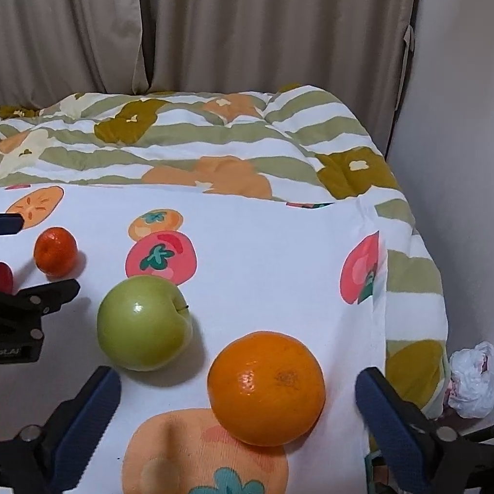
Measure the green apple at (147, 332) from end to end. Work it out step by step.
Physical size: about 5.1 cm
Endpoints: (122, 281), (163, 365)
Size in pixels = sqrt((163 - 122)^2 + (365 - 281)^2) = 93 px
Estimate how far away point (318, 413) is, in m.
0.128
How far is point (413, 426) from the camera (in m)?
0.068
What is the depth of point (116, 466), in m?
0.135
